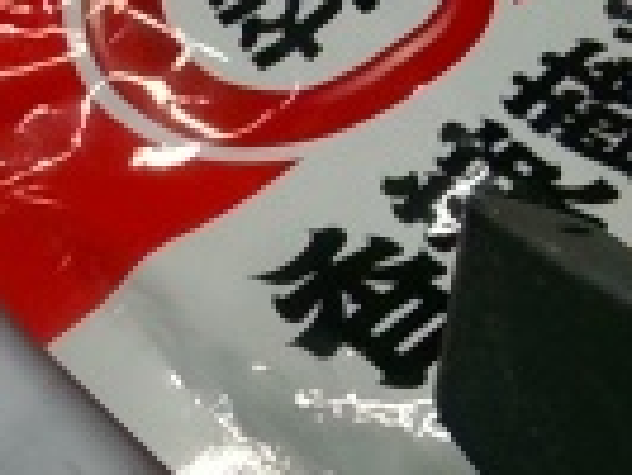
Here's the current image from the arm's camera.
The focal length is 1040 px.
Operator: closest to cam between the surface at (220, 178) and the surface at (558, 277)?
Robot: the surface at (558, 277)
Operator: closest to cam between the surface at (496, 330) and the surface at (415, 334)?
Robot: the surface at (496, 330)
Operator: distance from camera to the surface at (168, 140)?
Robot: 15.4 cm
